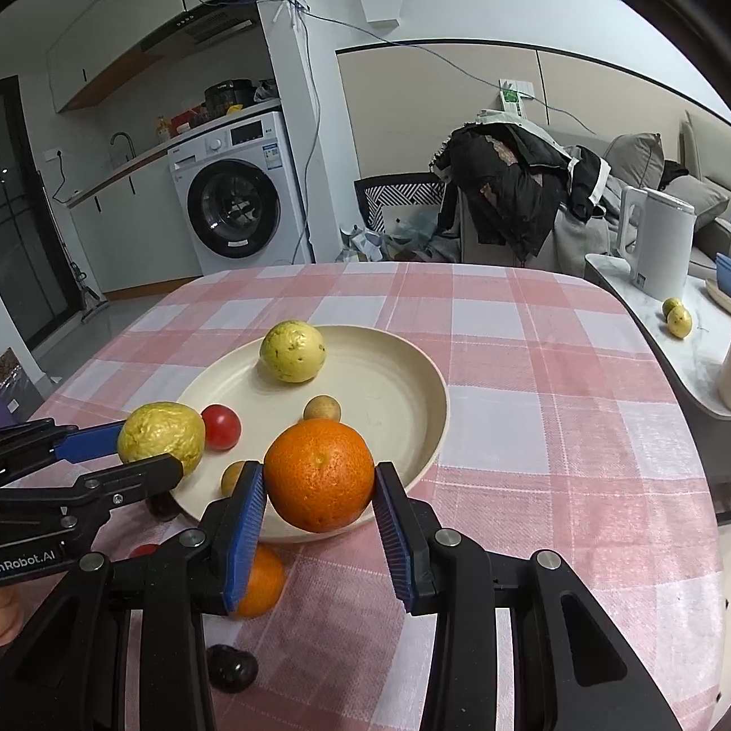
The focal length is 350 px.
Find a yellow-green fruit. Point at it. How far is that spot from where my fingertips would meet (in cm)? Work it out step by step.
Where the fingertips would meet: at (320, 482), depth ≈ 12.9 cm
Yellow-green fruit: at (294, 351), depth ≈ 24.9 cm
Ahead = object depth - fingertip depth = 24.9 - 12.9 = 12.0 cm
Right of the fingertips ≈ -1.8 cm
Down from the fingertips ≈ -6.3 cm
Straight-line distance = sqrt(ahead^2 + right^2 + down^2) = sqrt(12.0^2 + (-1.8)^2 + (-6.3)^2) = 13.7 cm
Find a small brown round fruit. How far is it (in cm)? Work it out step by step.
Position in the image: (322, 407)
Edges: (305, 407), (340, 408)
Size in the image = sqrt((340 - 305)^2 + (408 - 407)^2) = 35 px
Physical size ≈ 2.2 cm
Distance = focal length * physical size / size in the image = 350 * 2.2 / 35 = 22.0 cm
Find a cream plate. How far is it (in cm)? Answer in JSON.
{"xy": [391, 392], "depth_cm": 24.0}
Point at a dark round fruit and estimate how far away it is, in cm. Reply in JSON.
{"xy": [231, 668], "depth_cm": 10.4}
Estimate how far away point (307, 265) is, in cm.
51.6
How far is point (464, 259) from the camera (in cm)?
110.6
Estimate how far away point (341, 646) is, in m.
0.12
